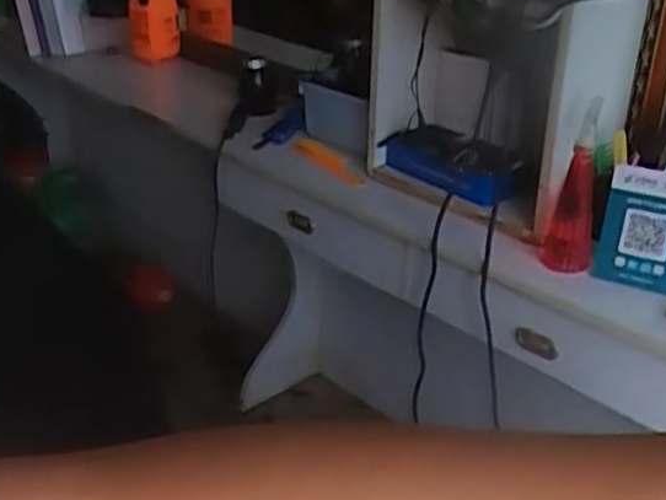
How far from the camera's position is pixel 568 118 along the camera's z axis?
119.5 cm

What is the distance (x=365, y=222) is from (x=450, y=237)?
0.992 feet

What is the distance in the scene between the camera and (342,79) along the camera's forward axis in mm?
1654

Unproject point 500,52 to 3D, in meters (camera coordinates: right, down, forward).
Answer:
(0.294, -0.347, 1.422)

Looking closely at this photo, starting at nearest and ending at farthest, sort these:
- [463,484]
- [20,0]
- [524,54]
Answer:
[463,484], [524,54], [20,0]

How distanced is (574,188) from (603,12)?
250 millimetres

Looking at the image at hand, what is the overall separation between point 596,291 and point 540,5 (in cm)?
41.7

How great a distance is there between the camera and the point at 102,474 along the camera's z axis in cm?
23.6

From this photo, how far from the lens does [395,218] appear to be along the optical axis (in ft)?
4.776

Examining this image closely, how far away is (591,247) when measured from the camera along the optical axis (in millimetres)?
1223

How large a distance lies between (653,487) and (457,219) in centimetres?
104.6

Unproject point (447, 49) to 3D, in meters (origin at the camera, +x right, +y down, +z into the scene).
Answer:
(0.200, -0.348, 1.410)

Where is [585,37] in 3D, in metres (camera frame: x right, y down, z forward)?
(0.356, -0.300, 1.145)

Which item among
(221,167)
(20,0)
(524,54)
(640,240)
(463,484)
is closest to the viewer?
(463,484)

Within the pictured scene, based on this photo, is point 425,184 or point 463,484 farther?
point 425,184

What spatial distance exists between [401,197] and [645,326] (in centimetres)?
45.7

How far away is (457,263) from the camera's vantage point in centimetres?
128.9

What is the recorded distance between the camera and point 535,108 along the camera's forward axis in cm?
128.6

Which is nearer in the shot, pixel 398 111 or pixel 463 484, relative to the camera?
pixel 463 484

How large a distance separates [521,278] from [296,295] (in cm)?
70.4

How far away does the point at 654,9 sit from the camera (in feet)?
3.997

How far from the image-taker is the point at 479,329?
4.311 feet

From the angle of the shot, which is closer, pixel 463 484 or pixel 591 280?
pixel 463 484
